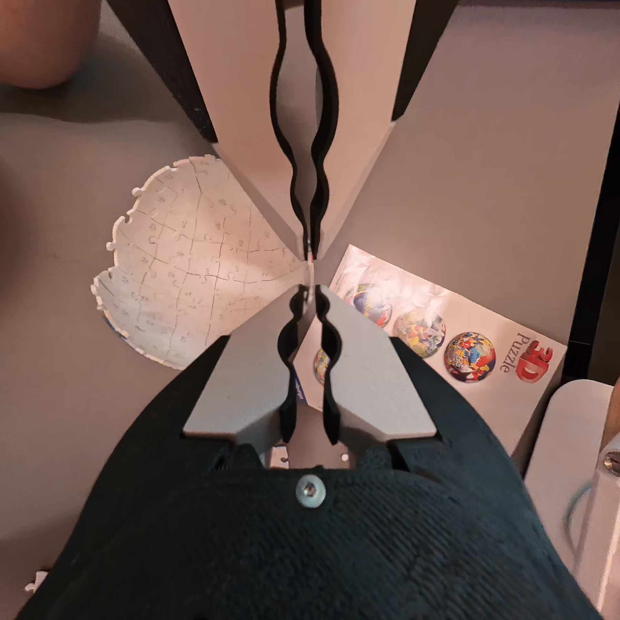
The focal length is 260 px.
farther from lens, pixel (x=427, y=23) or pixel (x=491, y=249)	Pixel (x=491, y=249).
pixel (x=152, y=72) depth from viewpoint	24.0 cm.
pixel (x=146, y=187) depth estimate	16.1 cm.
